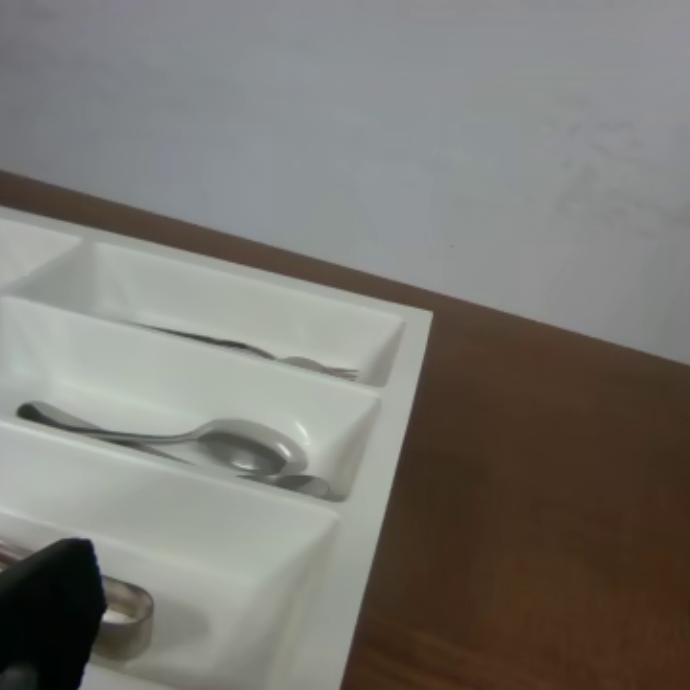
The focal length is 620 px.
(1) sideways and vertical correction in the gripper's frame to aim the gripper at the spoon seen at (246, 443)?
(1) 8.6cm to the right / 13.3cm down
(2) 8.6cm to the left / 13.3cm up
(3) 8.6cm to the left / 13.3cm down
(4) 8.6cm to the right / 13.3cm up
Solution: 3
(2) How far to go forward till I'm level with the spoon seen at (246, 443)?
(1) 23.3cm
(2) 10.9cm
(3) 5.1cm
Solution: 1
